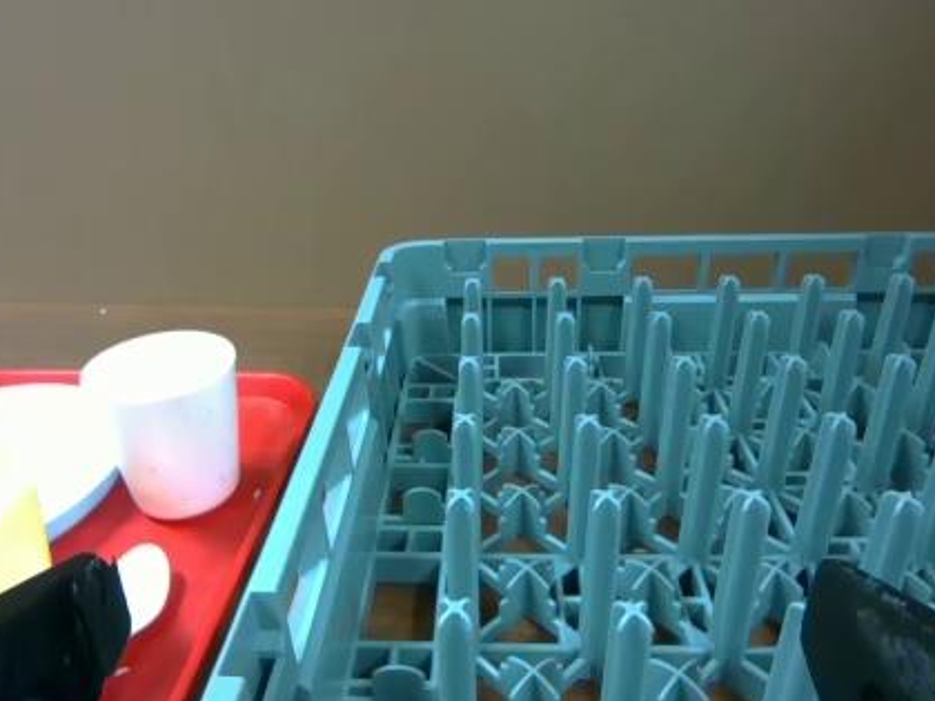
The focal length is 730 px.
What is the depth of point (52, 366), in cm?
56.3
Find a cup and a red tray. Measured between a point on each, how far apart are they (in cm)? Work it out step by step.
Cup: at (165, 374), depth ≈ 37.4 cm
Red tray: at (210, 544), depth ≈ 36.6 cm
Difference across the image ≈ 8.9 cm
Depth difference = 37.4 - 36.6 = 0.8 cm
Distance = √(difference across the image² + depth difference²) = √(8.9² + 0.8²) = 8.9 cm
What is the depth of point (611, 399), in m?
0.460
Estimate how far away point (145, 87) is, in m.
0.597
